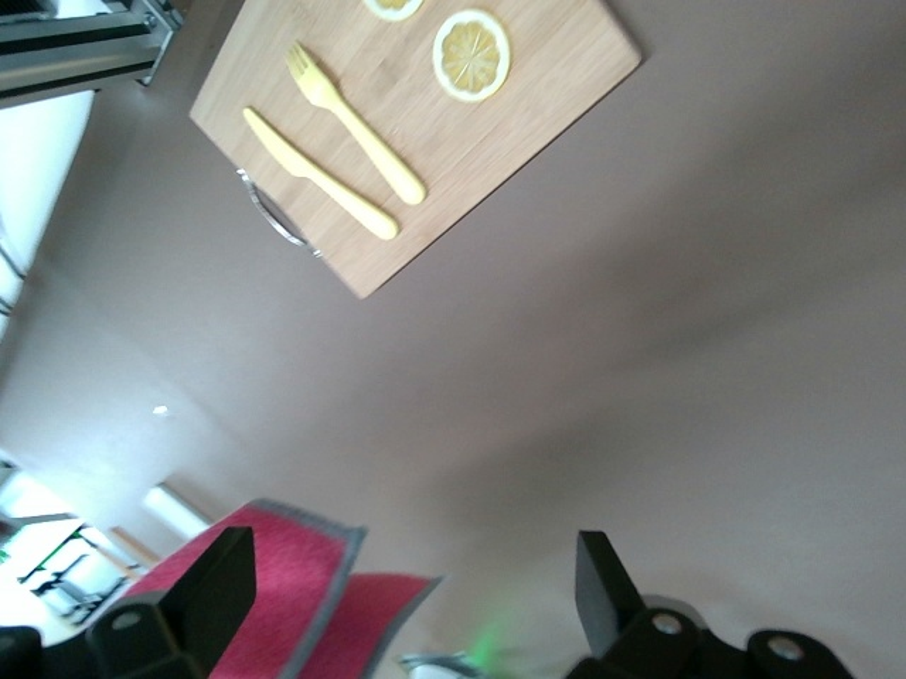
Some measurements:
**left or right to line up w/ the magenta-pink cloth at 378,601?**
left

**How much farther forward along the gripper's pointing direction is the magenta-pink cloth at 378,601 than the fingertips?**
0.118m

